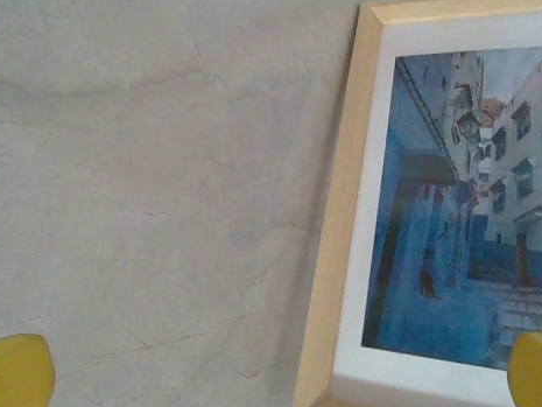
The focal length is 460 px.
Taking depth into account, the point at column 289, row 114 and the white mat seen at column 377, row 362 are 0.225 m apart.
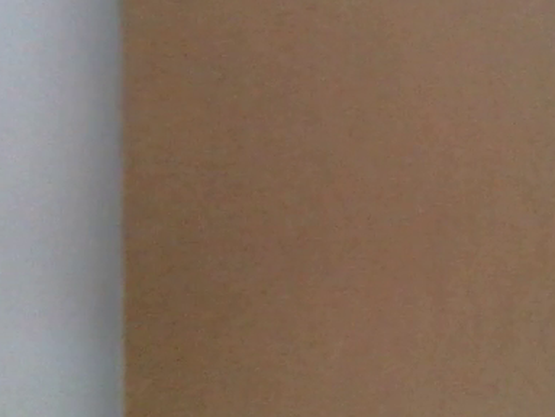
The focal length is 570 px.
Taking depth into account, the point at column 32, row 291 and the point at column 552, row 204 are 0.187 m apart.
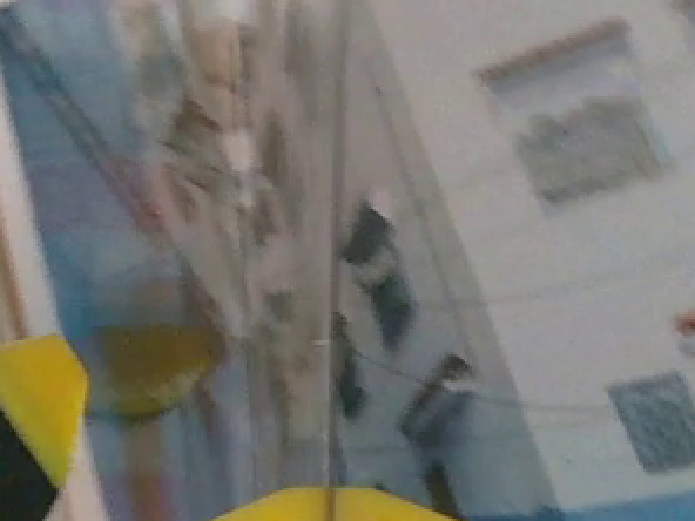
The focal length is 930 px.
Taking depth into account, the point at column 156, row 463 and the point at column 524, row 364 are 0.127 m apart.
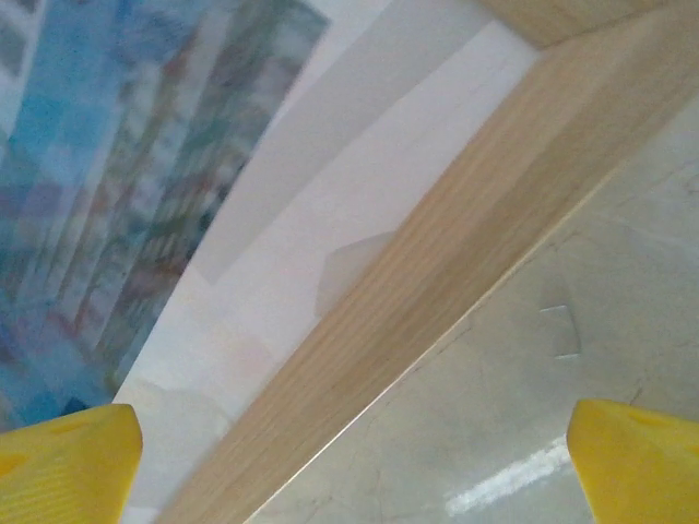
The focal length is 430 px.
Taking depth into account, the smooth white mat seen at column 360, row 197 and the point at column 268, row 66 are 0.044 m apart.
